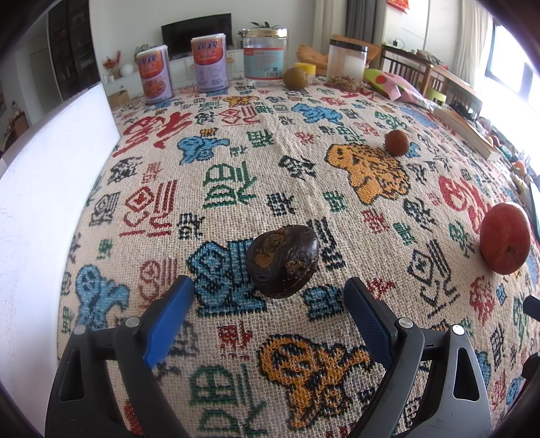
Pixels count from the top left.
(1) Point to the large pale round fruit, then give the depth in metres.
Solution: not found
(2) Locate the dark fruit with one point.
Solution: (282, 261)
